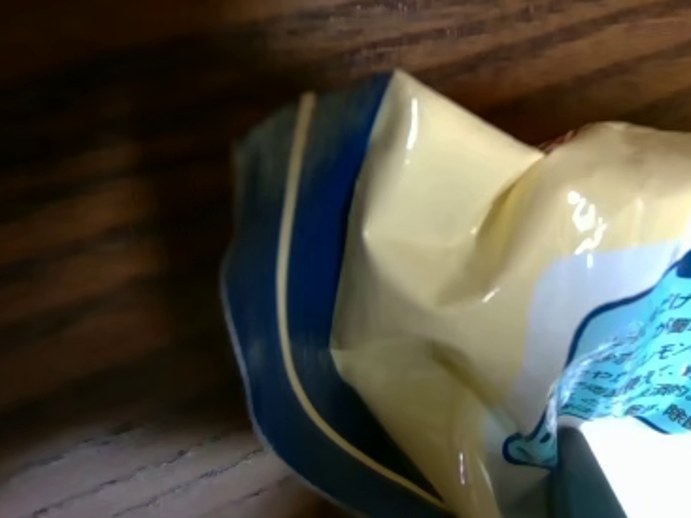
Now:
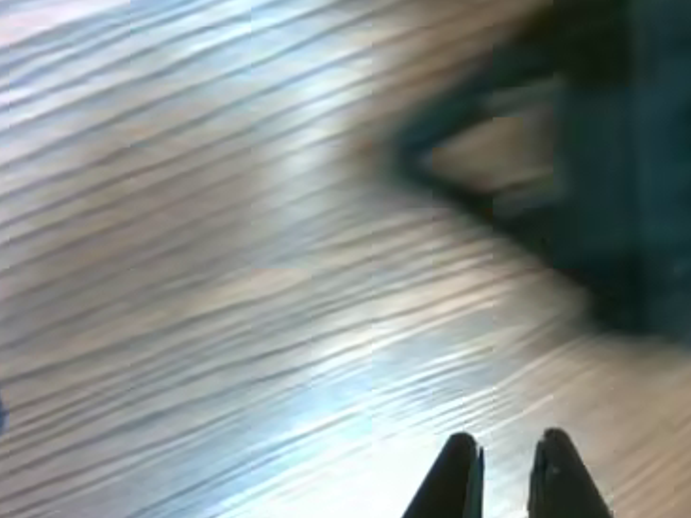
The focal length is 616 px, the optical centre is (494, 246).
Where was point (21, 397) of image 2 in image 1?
out of view
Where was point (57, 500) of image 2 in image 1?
out of view
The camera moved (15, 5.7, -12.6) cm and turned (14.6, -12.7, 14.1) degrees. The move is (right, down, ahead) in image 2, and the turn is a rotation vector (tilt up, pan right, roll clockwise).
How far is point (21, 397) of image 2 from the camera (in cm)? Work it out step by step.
In image 1: out of view, so can't triangulate
Depth by eye ≈ 20.9 cm
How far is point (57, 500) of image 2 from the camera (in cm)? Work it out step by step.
In image 1: out of view, so can't triangulate
Depth by eye ≈ 21.9 cm
